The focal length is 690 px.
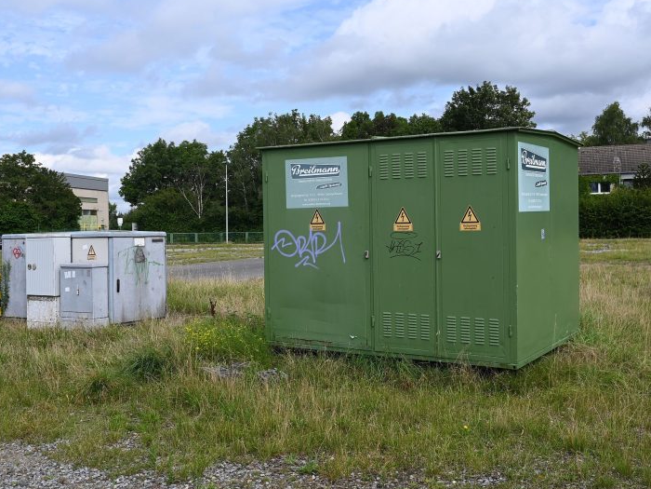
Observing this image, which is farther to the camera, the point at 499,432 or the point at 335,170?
the point at 335,170

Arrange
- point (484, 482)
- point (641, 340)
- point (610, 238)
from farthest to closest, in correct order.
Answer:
1. point (610, 238)
2. point (641, 340)
3. point (484, 482)

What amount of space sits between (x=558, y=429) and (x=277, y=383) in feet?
8.91

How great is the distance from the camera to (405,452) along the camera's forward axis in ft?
16.1

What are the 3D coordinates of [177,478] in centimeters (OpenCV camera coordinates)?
(-100, 157, 464)

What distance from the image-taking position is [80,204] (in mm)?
69250

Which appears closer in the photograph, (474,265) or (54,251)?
(474,265)

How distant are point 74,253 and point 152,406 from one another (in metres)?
5.13

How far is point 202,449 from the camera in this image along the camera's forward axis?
5.11 meters

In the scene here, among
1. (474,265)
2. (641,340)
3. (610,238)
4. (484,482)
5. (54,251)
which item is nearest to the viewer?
(484,482)

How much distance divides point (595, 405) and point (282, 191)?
12.9 feet

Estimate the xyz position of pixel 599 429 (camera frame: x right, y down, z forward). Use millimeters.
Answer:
(2067, 1396, 5252)

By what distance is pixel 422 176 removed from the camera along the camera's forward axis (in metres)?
6.95

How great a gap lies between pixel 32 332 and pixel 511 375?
6.86 meters

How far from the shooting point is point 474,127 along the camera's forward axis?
198 feet

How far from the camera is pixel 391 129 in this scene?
243 ft

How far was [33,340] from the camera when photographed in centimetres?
932

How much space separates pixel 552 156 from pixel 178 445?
485cm

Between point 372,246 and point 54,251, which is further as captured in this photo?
point 54,251

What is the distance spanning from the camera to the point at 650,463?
4656 mm

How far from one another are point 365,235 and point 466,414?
233 cm

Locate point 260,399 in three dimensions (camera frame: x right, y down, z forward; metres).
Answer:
(-0.56, 1.33, 5.95)

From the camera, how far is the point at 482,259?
662cm
